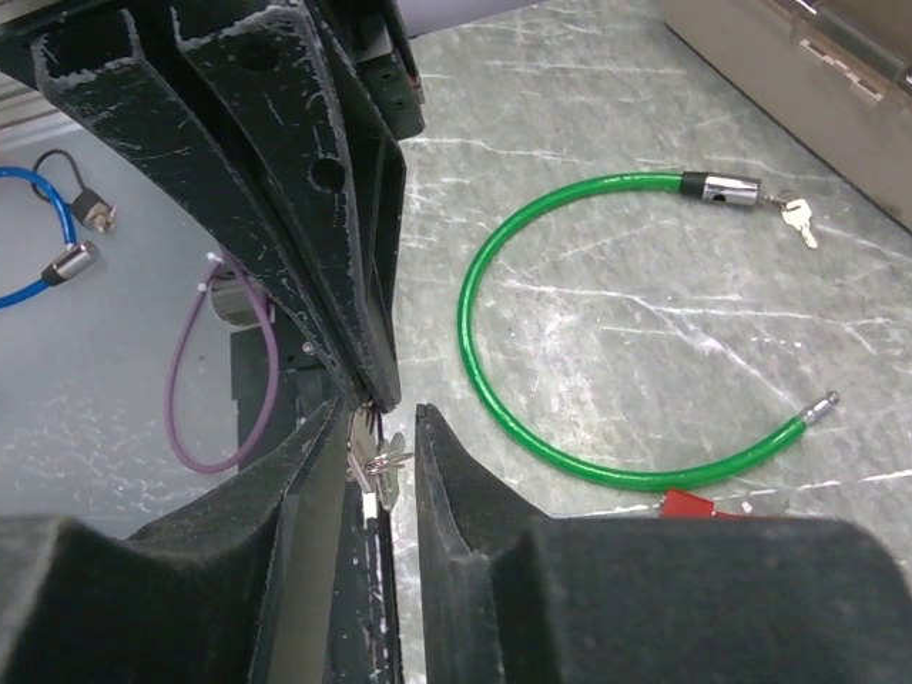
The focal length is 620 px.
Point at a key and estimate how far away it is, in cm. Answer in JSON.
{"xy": [795, 210], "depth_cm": 48.9}
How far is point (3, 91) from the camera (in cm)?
80.7
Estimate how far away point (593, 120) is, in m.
0.57
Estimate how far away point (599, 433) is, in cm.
46.8
